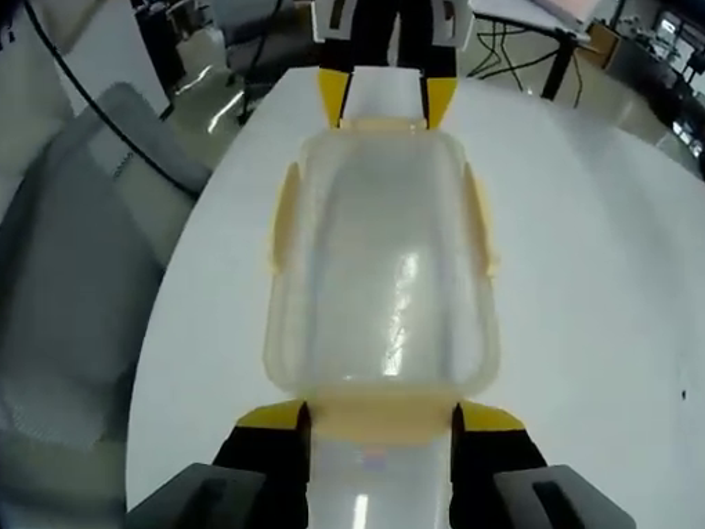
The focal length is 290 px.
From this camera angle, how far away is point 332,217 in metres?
0.20

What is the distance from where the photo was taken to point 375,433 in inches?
4.24

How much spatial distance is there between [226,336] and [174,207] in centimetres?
20.2

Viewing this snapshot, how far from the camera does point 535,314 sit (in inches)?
8.39

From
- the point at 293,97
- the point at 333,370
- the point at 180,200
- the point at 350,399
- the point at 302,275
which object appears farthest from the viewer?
the point at 293,97

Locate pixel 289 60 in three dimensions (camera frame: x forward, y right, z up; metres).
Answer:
(1.154, -0.326, 0.999)

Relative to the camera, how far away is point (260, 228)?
270 millimetres

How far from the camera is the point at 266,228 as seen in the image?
0.27 m

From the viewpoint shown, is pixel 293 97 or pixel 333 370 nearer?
pixel 333 370

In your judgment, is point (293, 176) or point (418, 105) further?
point (418, 105)

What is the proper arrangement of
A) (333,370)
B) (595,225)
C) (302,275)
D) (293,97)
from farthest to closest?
(293,97)
(595,225)
(302,275)
(333,370)

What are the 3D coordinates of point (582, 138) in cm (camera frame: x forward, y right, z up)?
(33.0, 36.4, 21.0)

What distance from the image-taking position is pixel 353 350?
6.94 inches

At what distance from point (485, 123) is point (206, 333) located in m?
0.41

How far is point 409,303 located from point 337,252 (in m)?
0.06

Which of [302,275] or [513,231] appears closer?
[302,275]

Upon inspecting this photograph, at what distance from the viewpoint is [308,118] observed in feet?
1.15

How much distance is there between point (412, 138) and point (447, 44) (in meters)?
0.07

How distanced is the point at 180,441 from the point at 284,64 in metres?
1.53

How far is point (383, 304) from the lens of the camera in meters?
0.19

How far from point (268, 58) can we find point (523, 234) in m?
1.46

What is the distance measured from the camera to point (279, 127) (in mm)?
346

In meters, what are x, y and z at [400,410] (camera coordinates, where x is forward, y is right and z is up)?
(0.108, 0.019, -0.060)
